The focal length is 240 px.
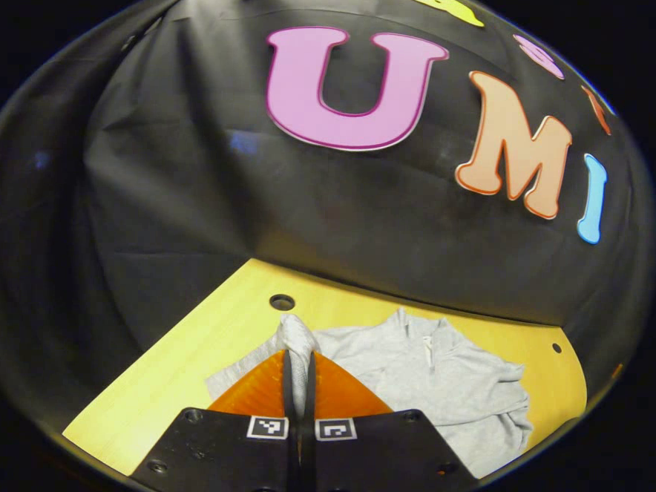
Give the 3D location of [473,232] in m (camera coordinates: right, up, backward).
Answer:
(0.307, 0.033, -0.433)

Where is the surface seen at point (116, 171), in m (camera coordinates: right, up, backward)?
(-0.451, 0.193, -0.338)

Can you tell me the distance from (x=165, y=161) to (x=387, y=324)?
57.2 cm

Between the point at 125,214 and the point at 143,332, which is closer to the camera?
the point at 125,214

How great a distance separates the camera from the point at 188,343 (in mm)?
284

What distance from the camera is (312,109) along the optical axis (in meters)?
0.35

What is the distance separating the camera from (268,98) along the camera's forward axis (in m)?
0.34

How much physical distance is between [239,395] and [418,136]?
44.3cm

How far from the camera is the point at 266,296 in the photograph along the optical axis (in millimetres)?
444

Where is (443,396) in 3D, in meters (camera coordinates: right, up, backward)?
(0.187, -0.259, -0.264)

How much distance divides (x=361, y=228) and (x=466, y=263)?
0.26 m

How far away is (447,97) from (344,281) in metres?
0.49

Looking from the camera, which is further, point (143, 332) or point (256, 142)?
point (143, 332)

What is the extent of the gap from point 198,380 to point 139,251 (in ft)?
1.30

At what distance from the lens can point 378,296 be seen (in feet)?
1.71

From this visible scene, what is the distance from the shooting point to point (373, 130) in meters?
0.36

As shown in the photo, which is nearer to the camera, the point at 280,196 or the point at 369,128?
the point at 369,128

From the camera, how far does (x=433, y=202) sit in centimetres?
41.5

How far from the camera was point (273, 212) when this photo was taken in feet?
1.54

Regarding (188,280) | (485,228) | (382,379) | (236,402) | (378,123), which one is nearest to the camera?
(236,402)

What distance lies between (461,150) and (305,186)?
1.006 feet

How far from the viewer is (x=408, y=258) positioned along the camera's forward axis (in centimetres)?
47.7

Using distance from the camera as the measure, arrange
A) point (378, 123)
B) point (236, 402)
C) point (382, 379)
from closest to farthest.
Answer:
point (236, 402), point (382, 379), point (378, 123)
